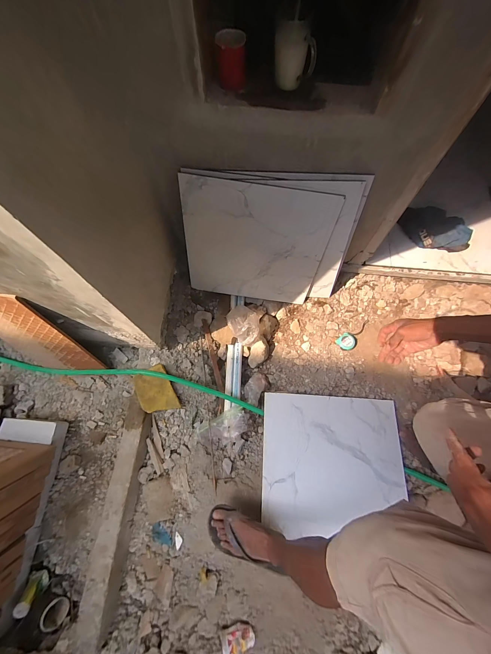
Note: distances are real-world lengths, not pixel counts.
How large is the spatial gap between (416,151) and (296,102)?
13.11 inches

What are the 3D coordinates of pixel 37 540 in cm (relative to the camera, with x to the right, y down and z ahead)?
(-66.9, 68.7, 86.1)

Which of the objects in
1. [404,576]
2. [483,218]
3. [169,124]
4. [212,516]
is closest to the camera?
[404,576]

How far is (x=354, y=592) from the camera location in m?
0.37

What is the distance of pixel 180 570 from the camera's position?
2.853 feet

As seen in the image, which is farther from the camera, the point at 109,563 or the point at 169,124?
the point at 109,563

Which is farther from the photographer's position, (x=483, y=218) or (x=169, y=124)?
(x=483, y=218)

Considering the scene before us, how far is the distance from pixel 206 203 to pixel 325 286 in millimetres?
558

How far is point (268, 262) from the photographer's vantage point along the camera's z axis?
100.9cm

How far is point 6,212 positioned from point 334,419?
39.95 inches

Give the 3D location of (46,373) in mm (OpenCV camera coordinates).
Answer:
(-790, 184, 1066)

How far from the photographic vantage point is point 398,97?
1.880 feet

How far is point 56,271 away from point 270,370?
815 millimetres

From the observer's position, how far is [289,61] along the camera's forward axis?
570mm

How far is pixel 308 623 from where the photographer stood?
81.3 centimetres

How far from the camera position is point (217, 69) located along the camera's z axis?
59.1 cm

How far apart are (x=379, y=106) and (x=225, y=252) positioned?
591mm

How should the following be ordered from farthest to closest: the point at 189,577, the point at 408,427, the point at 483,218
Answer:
the point at 483,218 → the point at 408,427 → the point at 189,577

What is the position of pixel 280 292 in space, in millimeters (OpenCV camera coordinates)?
(146, -148, 1130)

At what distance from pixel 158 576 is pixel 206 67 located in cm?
140.7

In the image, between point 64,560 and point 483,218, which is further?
point 483,218

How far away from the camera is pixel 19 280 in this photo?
0.58m

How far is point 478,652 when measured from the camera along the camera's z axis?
28.8 cm
